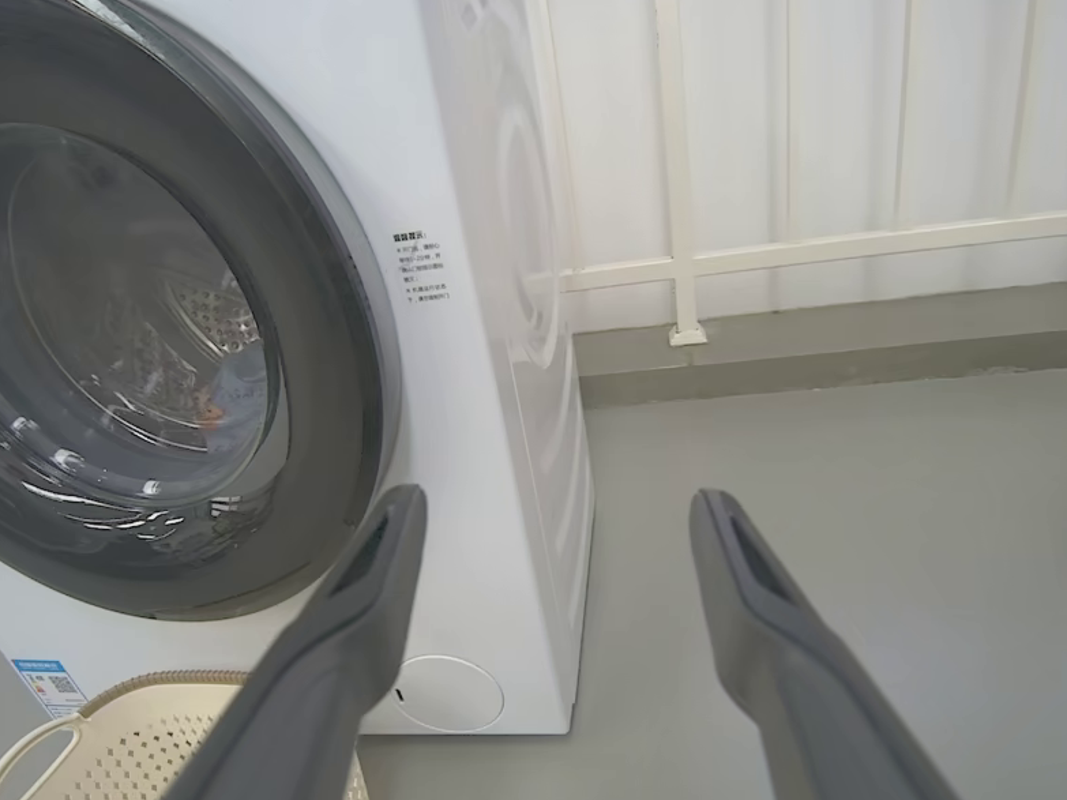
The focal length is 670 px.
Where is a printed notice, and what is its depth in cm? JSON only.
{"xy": [413, 245], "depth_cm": 42.9}
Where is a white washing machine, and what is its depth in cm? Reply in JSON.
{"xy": [117, 150], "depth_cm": 41.5}
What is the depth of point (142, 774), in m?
0.61
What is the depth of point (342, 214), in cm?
41.1
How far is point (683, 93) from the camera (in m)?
1.02
